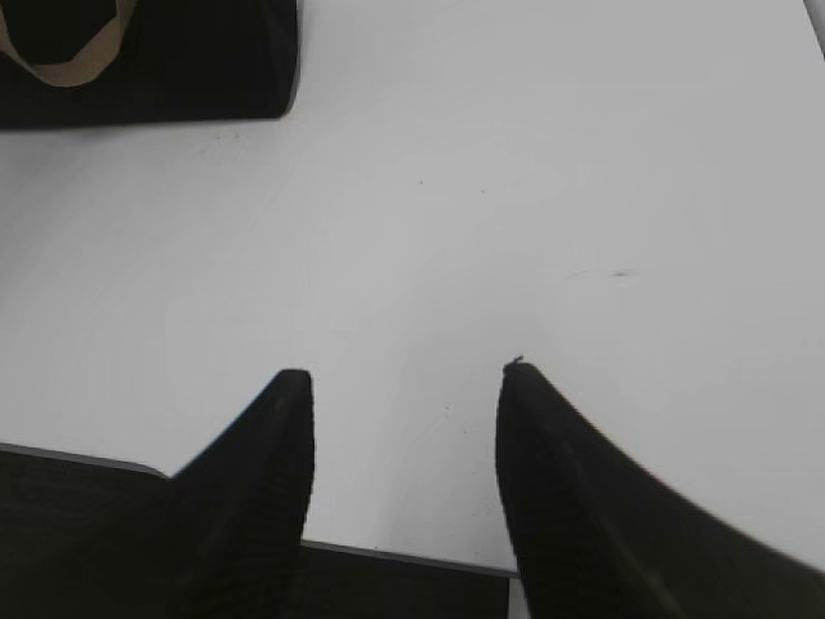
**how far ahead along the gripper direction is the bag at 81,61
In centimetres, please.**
33.0 centimetres.

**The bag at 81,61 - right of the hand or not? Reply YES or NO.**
NO.

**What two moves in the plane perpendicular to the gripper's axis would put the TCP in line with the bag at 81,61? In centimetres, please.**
19.9 centimetres left, then 3.6 centimetres up.

